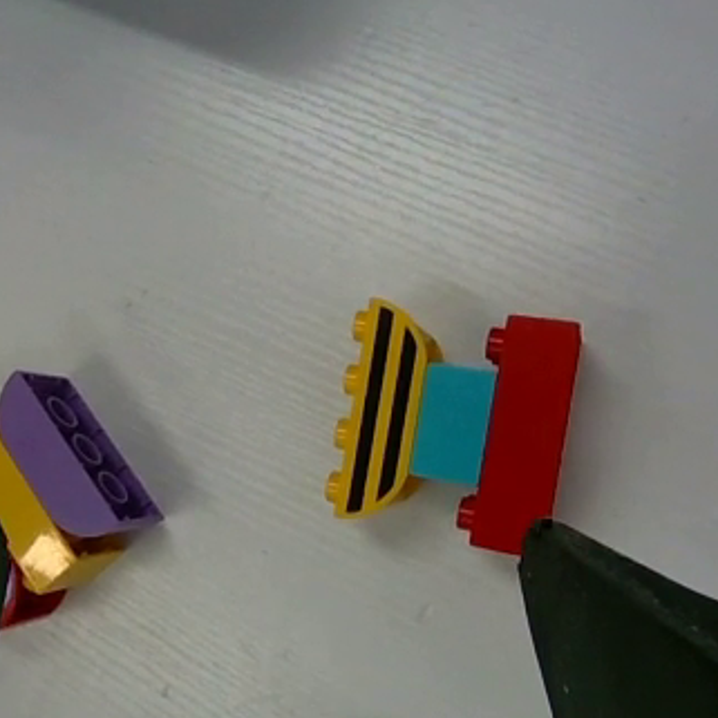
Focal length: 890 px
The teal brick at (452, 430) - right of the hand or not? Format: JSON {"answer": true}
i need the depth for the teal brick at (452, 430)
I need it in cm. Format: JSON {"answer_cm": 23.9}
